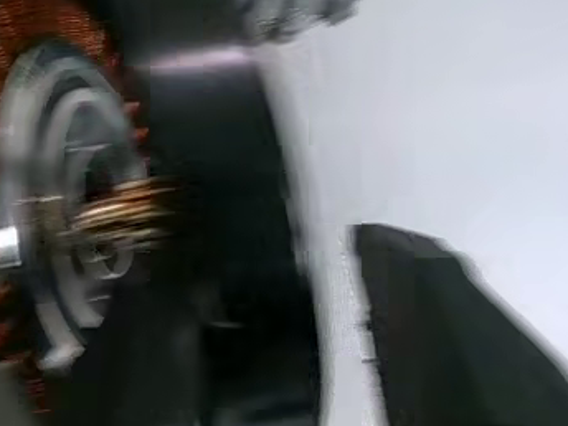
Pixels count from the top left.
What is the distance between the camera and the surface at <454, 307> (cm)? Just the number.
8.1
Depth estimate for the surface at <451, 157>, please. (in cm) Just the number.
85.6
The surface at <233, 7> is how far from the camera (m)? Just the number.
0.091
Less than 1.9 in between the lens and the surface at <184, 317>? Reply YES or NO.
NO
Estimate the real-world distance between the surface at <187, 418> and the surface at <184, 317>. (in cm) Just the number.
1.5
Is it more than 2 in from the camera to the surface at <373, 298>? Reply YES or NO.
YES
